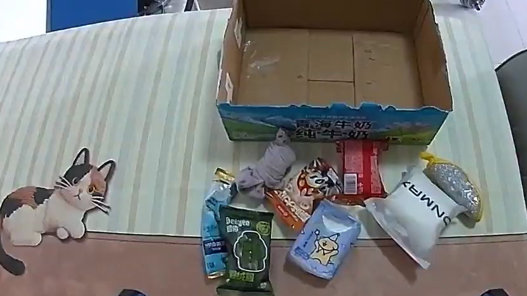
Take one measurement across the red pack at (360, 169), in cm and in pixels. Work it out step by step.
Real size ≈ 10.0 cm
Endpoints: (359, 204), (362, 140)
Size in pixels = √((362 − 359)² + (204 − 140)²) = 64 px
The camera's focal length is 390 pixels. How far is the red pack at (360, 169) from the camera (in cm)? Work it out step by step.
Depth = focal length × real size / size in pixels = 390 × 10.0 / 64 = 60.9 cm
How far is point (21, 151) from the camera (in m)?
0.610
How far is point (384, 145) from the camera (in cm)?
62.7
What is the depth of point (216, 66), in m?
0.696
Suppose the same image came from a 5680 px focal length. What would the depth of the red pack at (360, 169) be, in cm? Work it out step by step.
Depth = focal length × real size / size in pixels = 5680 × 10.0 / 64 = 887.5 cm
